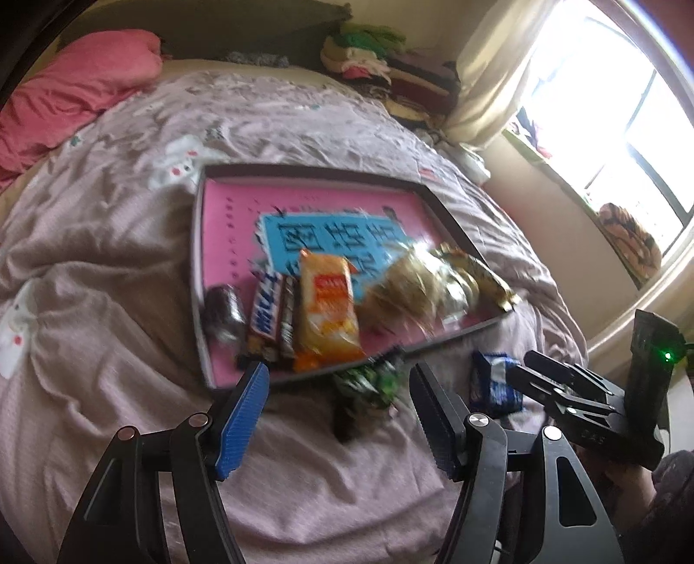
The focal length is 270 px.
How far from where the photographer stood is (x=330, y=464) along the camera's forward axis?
143 mm

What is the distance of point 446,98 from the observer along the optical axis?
138.7 centimetres

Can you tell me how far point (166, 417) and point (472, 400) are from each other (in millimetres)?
242

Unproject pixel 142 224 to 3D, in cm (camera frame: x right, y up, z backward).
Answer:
(-16.2, 5.9, -16.8)

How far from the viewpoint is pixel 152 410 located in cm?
11.1

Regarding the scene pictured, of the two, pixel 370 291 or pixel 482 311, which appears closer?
pixel 370 291

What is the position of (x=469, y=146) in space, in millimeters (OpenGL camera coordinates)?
(757, 894, -1278)

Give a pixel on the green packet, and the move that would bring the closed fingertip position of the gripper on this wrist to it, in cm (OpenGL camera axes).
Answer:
(369, 386), offset (1.6, -1.7, -1.7)

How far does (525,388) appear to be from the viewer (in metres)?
0.163

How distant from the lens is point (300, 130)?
446 millimetres

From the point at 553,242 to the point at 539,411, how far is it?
1.554 meters

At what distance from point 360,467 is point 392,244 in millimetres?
223

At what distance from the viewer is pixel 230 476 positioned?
11.9cm

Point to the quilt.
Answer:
(109,347)

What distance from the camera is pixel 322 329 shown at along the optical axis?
169 millimetres

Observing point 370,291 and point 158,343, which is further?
point 370,291

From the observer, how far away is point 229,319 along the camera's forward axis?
155 mm

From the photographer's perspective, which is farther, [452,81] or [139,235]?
[452,81]

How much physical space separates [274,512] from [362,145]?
1.893 feet
